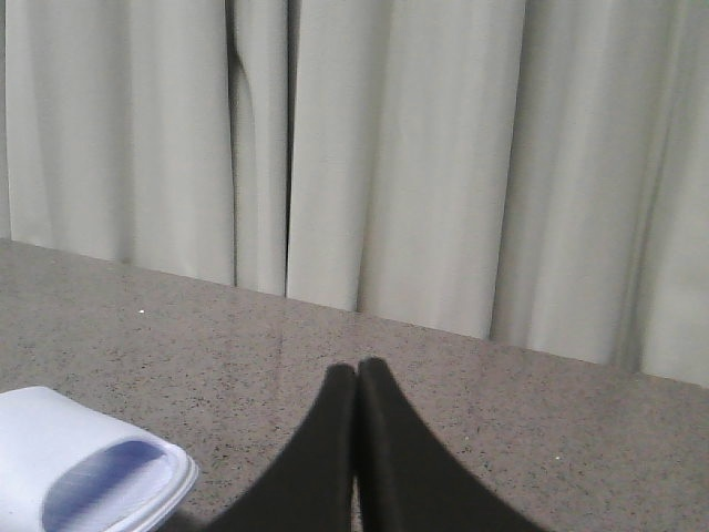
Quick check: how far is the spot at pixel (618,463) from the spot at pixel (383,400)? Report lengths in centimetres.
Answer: around 43.5 centimetres
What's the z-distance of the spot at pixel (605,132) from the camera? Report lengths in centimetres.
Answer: around 56.5 centimetres
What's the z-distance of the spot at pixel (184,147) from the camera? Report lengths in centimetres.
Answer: around 70.1 centimetres
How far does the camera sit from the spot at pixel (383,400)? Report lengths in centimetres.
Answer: around 9.4 centimetres
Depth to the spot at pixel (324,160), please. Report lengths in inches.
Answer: around 25.5 inches
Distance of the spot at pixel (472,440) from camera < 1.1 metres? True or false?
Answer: true
